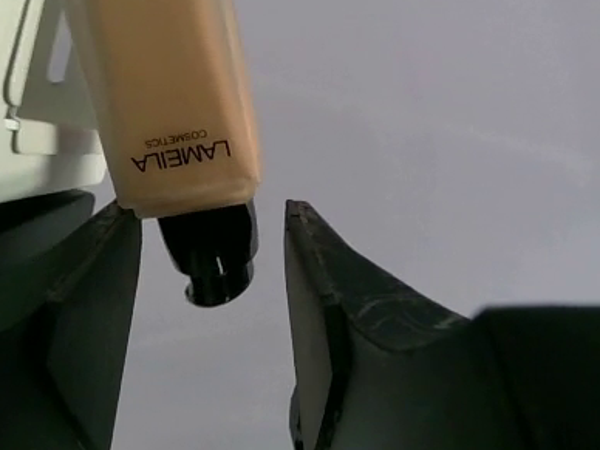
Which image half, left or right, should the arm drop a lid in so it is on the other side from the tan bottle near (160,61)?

right

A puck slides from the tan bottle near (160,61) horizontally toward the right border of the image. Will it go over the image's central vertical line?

yes

